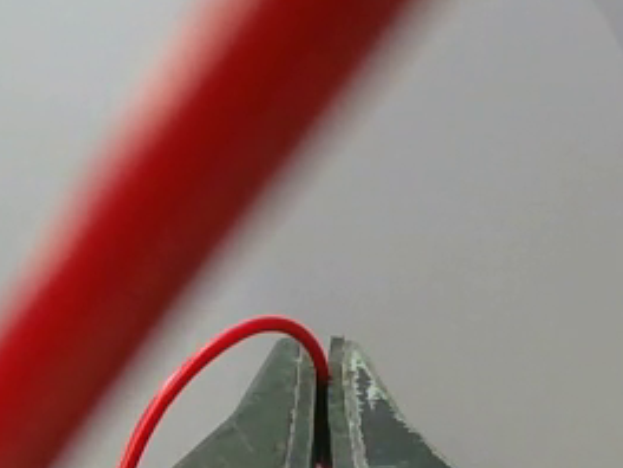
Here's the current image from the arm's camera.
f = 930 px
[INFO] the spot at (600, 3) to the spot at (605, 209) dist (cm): 20.7
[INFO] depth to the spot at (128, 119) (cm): 72.2
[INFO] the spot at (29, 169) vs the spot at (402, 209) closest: spot at (29, 169)
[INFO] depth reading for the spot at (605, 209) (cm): 92.4
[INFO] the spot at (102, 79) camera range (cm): 71.7
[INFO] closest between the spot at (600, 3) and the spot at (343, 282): spot at (343, 282)
